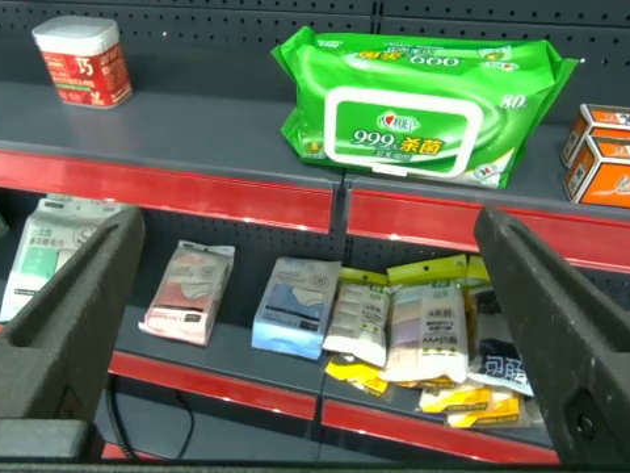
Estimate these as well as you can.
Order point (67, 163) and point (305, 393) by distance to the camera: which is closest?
point (67, 163)

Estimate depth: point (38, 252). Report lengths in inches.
30.1

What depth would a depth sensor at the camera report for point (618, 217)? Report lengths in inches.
14.2

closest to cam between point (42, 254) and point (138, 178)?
point (138, 178)

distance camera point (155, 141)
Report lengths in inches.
17.2

